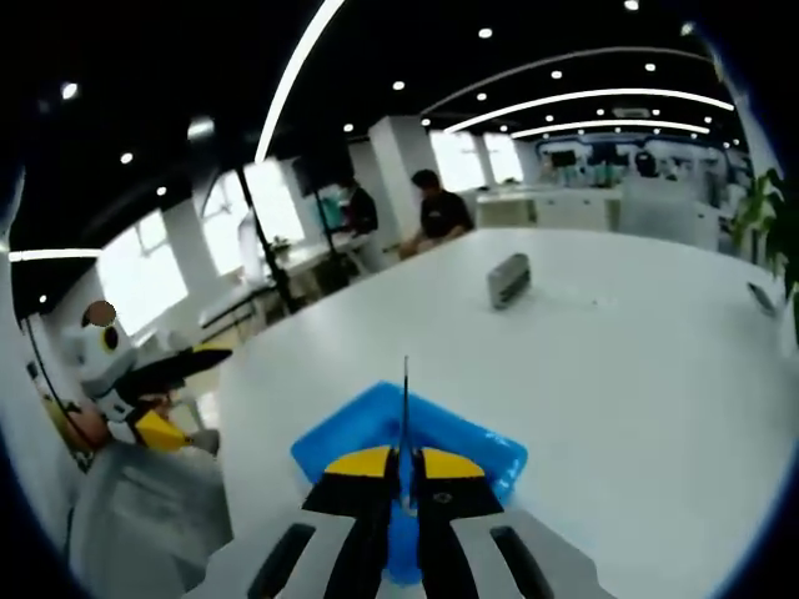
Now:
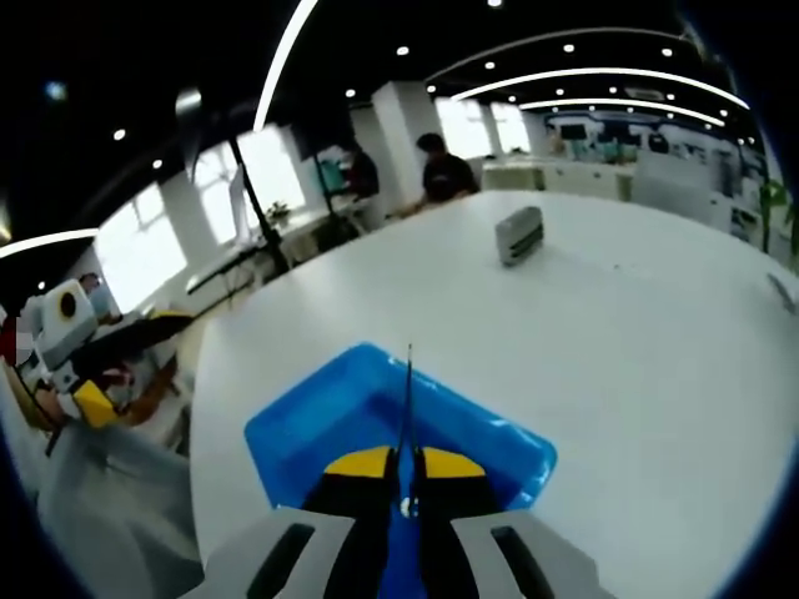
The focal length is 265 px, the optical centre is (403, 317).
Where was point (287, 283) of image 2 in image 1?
[296, 323]
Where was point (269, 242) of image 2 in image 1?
[278, 282]
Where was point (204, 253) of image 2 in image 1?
[205, 283]
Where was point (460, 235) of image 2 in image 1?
[456, 278]
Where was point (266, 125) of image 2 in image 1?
[267, 157]
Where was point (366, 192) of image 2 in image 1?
[365, 228]
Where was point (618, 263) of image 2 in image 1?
[597, 299]
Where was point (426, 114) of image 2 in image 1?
[421, 148]
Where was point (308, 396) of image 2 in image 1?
[338, 424]
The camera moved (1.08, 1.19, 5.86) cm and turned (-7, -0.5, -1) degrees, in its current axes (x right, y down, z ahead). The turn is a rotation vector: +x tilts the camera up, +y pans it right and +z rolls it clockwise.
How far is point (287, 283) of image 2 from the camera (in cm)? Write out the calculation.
Same point in image 1: (296, 323)
Lens distortion: too large to triangulate
Estimated depth ≈ 60.5 cm
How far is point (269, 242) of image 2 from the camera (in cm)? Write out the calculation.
Same point in image 1: (278, 282)
Lens distortion: too large to triangulate
Estimated depth ≈ 79.3 cm
